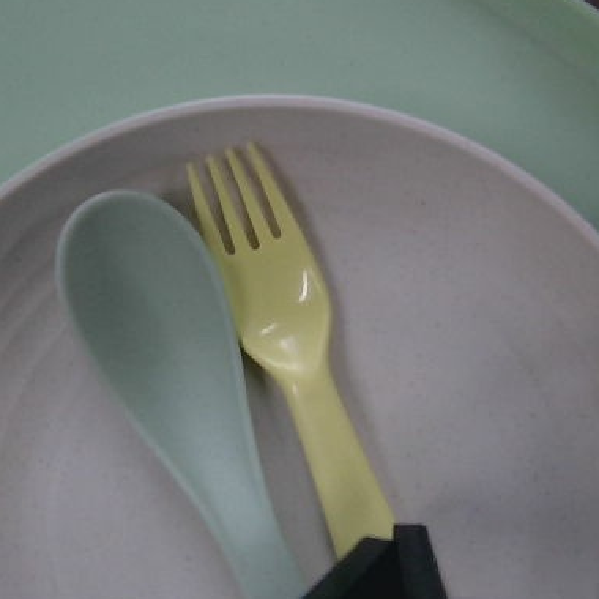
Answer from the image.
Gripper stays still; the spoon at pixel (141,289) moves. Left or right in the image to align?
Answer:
Right
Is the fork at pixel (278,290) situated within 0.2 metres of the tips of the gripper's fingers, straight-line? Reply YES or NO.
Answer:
YES
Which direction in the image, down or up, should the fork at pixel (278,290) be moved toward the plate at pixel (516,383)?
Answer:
Down
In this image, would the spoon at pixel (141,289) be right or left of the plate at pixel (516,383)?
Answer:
Left
